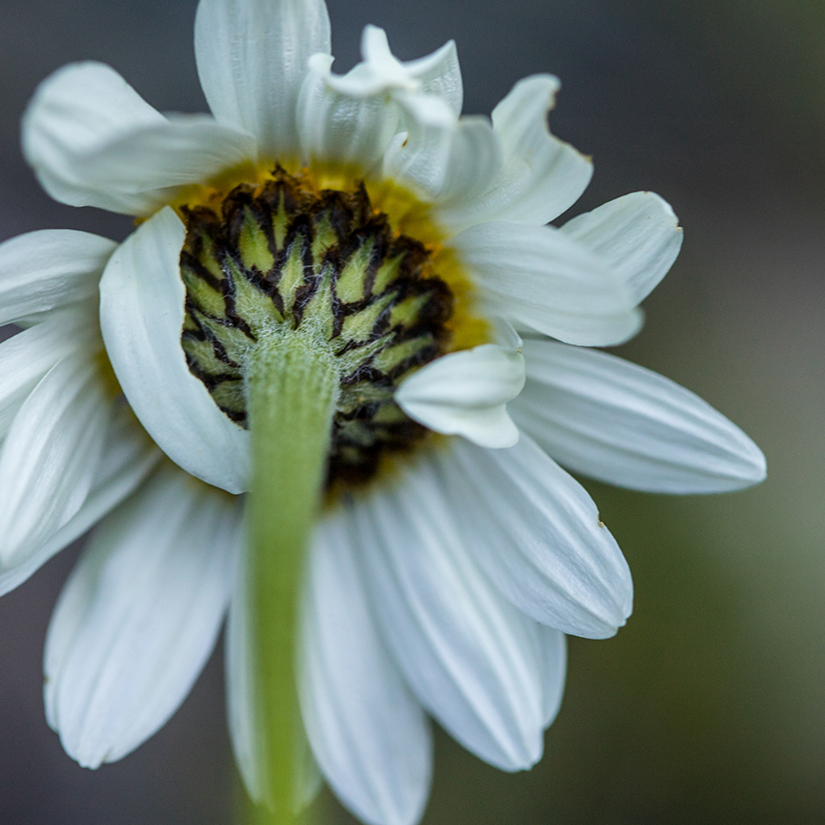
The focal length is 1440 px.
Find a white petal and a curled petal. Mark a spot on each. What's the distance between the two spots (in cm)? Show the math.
White petal: at (451, 623), depth ≈ 7.1 cm
Curled petal: at (532, 159), depth ≈ 6.0 cm
Difference across the image ≈ 2.2 cm
Depth difference = 7.1 - 6.0 = 1.1 cm
Distance = √(difference across the image² + depth difference²) = √(2.2² + 1.1²) = 2.5 cm
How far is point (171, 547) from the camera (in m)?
0.073
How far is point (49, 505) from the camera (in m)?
0.063
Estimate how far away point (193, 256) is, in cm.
6.6
